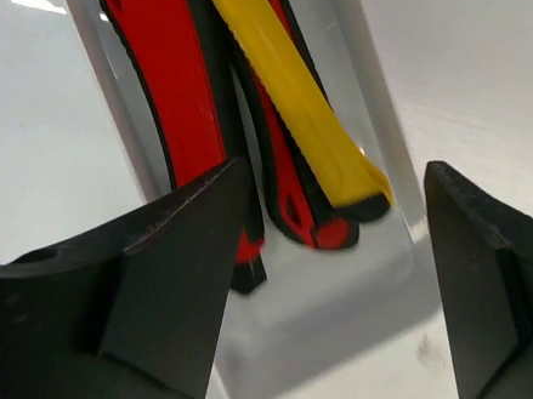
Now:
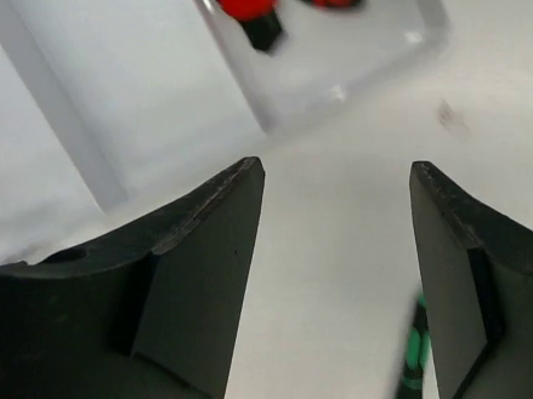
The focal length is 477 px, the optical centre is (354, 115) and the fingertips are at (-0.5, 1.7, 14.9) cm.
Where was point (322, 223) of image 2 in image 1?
out of view
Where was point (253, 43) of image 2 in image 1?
[233, 285]
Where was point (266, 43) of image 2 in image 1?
[248, 288]
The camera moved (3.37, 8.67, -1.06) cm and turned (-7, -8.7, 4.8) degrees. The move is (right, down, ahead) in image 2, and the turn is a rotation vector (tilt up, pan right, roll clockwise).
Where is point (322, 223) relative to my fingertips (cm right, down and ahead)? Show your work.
In image 1: out of view, so can't triangulate
Depth ≈ 25.9 cm
Right of the camera = (x - centre x) × depth / focal length = (322 - 354) × 25.9 / 477 = -1.7 cm
Down from the camera = (y - centre y) × depth / focal length = (223 - 115) × 25.9 / 477 = 5.9 cm
From the fingertips = (right, down, depth) - fingertips = (-1.7, 5.9, 25.9) - (-0.5, 1.7, 14.9) = (-1.2, 4.2, 11.0) cm
Would the fingertips close on that exact spot? no
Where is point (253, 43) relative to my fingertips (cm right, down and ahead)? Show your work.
In image 1: (233, 285)
Lens distortion: small
Corrected for the turn = (233, 285) rotated by (7, 8.7, -4.8) degrees = (322, 224)
Parallax in y = 224 - 43 = 181 px
Pixels from centre = 224 - 115 = 109 px
Depth = (focal length × move down - pixels from centre × move ahead) / parallax = (477 × 8.67 - 109 × (-1.06)) / 181 = (4135.59 - (-115.54)) / 181 = 4251.13 / 181 = 23.5 cm
Right of the camera = (x - centre x) × depth / focal length = (253 - 354) × 23.5 / 477 = -5.0 cm
Down from the camera = (y - centre y) × depth / focal length = (43 - 115) × 23.5 / 477 = -3.5 cm
From the fingertips = (right, down, depth) - fingertips = (-5.0, -3.5, 23.5) - (-0.5, 1.7, 14.9) = (-4.5, -5.2, 8.6) cm
Would the fingertips close on that exact spot? no
